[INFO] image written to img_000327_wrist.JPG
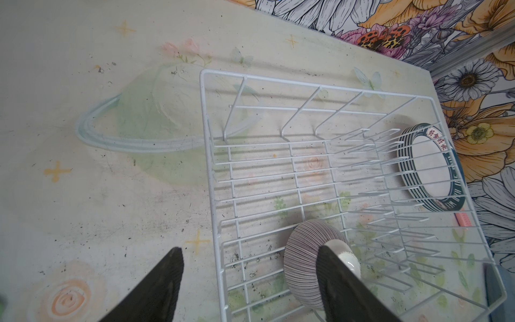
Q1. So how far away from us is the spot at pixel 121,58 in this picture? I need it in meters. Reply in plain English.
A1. Depth: 0.271 meters.

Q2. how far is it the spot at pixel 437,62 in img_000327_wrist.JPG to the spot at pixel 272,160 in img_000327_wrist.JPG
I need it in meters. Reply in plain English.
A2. Around 0.767 meters.

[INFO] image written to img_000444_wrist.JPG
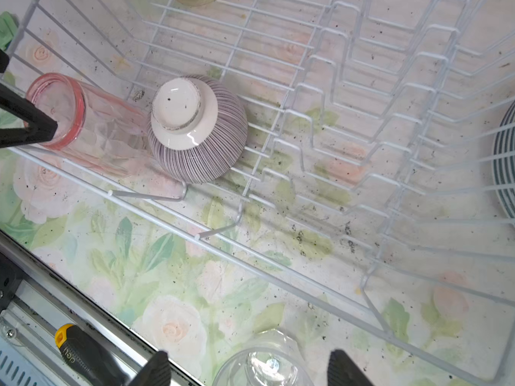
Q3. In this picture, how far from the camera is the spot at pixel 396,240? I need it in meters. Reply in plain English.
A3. It's 0.270 meters away.

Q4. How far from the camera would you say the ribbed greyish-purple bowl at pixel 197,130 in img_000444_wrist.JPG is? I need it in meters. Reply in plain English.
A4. Roughly 0.245 meters.

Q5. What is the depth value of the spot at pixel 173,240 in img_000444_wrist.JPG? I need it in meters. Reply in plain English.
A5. About 0.303 meters.

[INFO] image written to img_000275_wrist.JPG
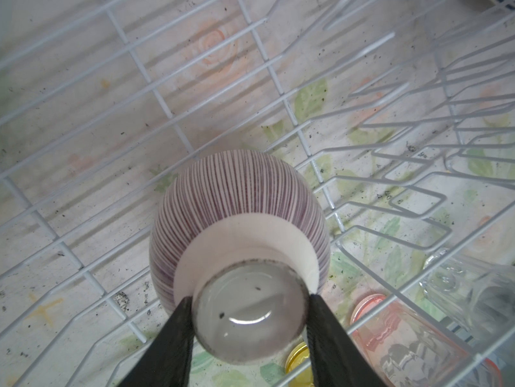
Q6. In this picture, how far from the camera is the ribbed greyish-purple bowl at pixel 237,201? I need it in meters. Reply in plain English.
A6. I'd say 0.102 meters.

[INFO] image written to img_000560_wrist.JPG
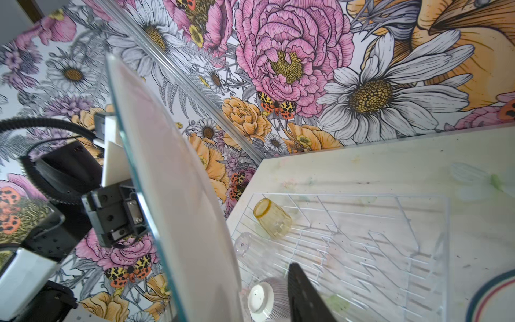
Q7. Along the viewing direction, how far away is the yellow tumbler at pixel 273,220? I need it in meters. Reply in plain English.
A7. The camera is 0.495 meters from the yellow tumbler at pixel 273,220.

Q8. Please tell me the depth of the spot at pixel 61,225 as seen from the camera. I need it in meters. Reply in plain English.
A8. Roughly 0.252 meters from the viewpoint.

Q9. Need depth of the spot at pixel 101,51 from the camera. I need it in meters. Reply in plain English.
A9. It's about 0.695 meters away.

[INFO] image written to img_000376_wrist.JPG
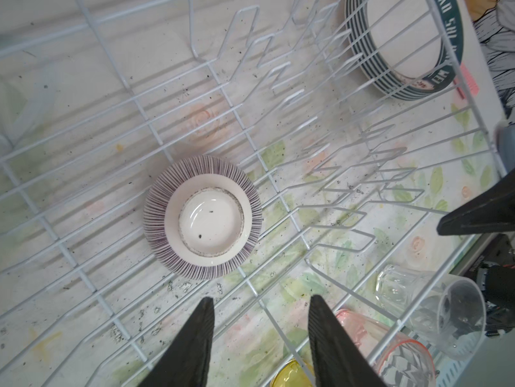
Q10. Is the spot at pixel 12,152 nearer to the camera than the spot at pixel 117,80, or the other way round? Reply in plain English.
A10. It's the spot at pixel 12,152.

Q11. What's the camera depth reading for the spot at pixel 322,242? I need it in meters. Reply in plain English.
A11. Roughly 0.291 meters.

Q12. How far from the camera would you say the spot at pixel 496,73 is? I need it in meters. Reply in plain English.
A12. I'd say 0.460 meters.

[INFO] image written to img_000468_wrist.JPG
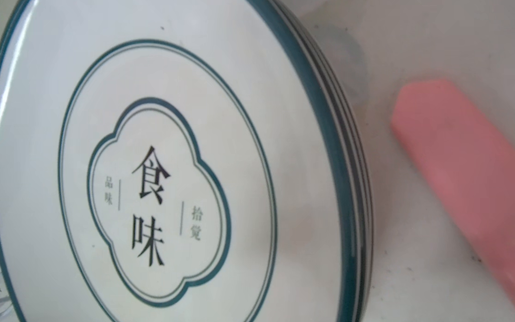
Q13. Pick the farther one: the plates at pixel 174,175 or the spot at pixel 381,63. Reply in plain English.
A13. The plates at pixel 174,175 sit farther back.

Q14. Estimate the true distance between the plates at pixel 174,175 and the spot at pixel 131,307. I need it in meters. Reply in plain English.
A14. About 0.073 meters, straight-line.

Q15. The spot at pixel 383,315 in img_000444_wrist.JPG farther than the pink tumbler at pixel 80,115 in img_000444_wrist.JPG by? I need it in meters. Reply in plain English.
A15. The spot at pixel 383,315 in img_000444_wrist.JPG sits 0.036 meters further back.

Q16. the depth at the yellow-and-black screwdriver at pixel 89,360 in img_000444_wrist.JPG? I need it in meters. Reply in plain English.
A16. That's 0.264 meters.

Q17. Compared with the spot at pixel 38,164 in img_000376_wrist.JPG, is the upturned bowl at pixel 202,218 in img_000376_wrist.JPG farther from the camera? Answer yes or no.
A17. No.

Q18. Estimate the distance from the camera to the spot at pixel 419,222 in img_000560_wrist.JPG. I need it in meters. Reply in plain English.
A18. Roughly 0.330 meters from the viewpoint.

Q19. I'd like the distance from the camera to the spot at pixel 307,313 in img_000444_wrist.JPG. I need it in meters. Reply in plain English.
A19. About 0.266 meters.

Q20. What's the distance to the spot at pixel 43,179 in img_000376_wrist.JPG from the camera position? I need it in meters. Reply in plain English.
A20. 0.203 meters from the camera.

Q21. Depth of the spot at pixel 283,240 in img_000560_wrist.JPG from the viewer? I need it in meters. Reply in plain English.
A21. Around 0.535 meters.

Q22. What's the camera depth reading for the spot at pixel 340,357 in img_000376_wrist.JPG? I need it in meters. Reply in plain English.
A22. That's 0.065 meters.

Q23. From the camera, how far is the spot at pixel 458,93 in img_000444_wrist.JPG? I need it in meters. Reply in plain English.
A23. Depth: 0.296 meters.

